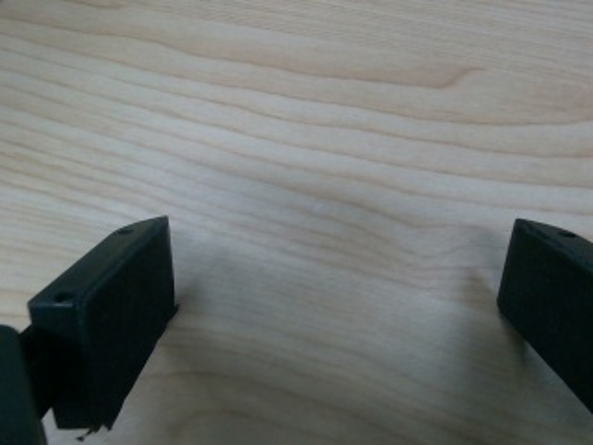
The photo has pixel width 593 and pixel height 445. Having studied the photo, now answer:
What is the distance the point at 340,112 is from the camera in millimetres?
129

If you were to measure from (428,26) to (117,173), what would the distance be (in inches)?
4.75

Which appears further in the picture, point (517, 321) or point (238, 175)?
point (238, 175)

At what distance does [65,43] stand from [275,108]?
8.4 cm

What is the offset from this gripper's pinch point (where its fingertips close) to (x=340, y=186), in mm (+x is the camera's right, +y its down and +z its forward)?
(4, -17, 4)

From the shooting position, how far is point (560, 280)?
0.237 feet

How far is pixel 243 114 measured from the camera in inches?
5.09

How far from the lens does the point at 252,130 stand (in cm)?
12.6

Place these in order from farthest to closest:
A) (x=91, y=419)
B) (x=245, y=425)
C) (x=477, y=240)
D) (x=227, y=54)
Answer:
(x=227, y=54) > (x=477, y=240) > (x=245, y=425) > (x=91, y=419)

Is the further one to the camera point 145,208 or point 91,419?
point 145,208

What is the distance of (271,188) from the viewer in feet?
0.382

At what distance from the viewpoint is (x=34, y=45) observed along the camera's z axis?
14.6 cm

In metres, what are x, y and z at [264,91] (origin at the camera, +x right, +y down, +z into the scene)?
(-0.011, -0.043, 0.134)

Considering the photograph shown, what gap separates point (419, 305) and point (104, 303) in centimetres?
7.2

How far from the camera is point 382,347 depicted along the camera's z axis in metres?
0.096

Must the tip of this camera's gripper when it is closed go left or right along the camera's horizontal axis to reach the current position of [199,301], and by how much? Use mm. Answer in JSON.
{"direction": "left", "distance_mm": 33}

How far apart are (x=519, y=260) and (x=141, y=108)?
117mm

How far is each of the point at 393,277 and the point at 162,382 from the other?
6.2 centimetres

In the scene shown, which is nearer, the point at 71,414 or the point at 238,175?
the point at 71,414

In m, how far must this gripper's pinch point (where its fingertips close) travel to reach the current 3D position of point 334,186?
0.018

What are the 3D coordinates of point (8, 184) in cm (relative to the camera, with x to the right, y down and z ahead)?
(-8.5, -1.1, 11.8)

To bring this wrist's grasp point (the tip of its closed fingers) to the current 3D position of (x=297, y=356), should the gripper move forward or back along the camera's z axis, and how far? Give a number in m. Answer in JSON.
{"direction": "back", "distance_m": 0.017}

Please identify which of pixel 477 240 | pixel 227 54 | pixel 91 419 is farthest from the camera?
pixel 227 54

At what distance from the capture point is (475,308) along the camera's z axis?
100mm

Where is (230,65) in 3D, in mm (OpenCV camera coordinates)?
(-23, -54, 140)

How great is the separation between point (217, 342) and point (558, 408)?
79 millimetres

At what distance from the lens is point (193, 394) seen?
92 mm
